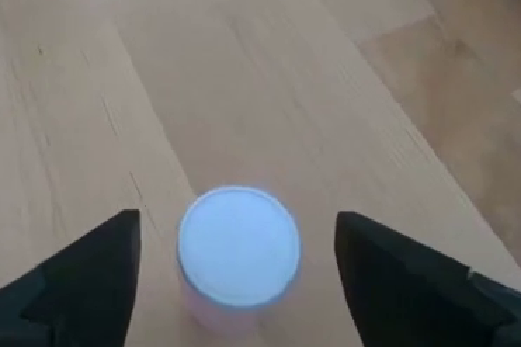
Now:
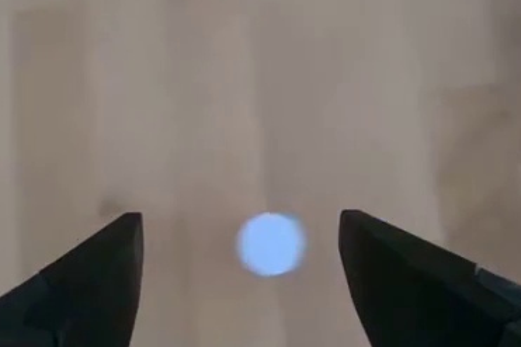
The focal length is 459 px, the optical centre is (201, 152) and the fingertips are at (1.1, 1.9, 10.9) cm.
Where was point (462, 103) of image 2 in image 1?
[403, 43]
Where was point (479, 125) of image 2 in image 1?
[436, 61]
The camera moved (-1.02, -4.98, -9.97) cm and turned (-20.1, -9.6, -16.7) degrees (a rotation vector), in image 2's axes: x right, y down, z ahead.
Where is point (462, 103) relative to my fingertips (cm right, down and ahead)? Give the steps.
Match in image 1: (403, 43)
Lens distortion: small
Corrected for the turn = (403, 43) rotated by (20.1, 9.6, 16.7) degrees = (599, -75)
Parallax in y = -75 - 103 = -178 px
Pixels from centre = -75 - 152 = -227 px
Depth = (focal length * move down - pixels from centre * move ahead) / parallax = (459 * (-4.98) - (-227) * (-9.97)) / (-178) = (-2285.82 - 2263.19) / (-178) = -4549.01 / (-178) = 25.6 cm
Right of the camera: about 14.7 cm
Down from the camera: about -2.8 cm
Offset = (right, down, depth) - fingertips = (14.7, -2.8, 25.6) - (1.1, 1.9, 10.9) = (13.6, -4.7, 14.7) cm
Between the fingers? no
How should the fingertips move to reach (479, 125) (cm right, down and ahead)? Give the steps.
Match in image 1: (436, 61)
Lens distortion: small
Corrected for the turn = (436, 61) rotated by (20.1, 9.6, 16.7) degrees = (630, -40)
Parallax in y = -40 - 125 = -165 px
Pixels from centre = -40 - 152 = -192 px
Depth = (focal length * move down - pixels from centre * move ahead) / parallax = (459 * (-4.98) - (-192) * (-9.97)) / (-165) = (-2285.82 - 1914.24) / (-165) = -4200.06 / (-165) = 25.5 cm
Right of the camera: about 15.6 cm
Down from the camera: about -1.5 cm
Offset = (right, down, depth) - fingertips = (15.6, -1.5, 25.5) - (1.1, 1.9, 10.9) = (14.5, -3.4, 14.6) cm
Between the fingers? no
